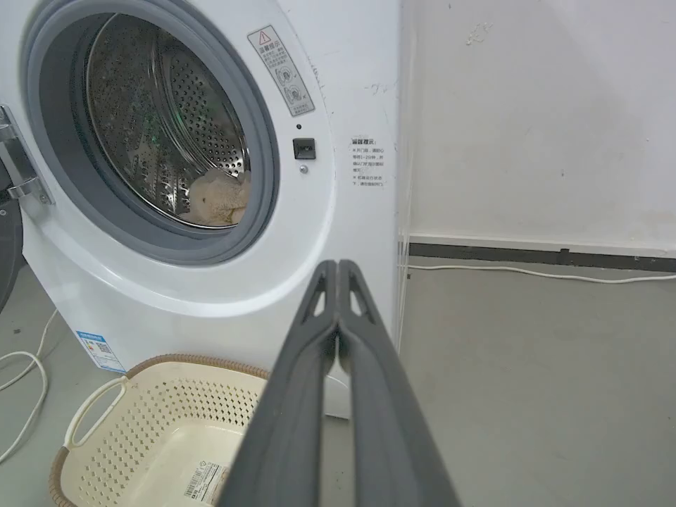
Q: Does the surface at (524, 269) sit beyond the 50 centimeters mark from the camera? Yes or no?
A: Yes
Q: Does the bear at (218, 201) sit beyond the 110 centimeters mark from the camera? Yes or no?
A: No
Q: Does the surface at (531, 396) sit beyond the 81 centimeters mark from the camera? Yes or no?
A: No
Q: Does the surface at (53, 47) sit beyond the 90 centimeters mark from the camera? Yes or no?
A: No
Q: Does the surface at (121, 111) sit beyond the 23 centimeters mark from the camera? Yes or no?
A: Yes
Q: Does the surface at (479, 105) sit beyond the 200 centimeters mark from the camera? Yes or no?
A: No
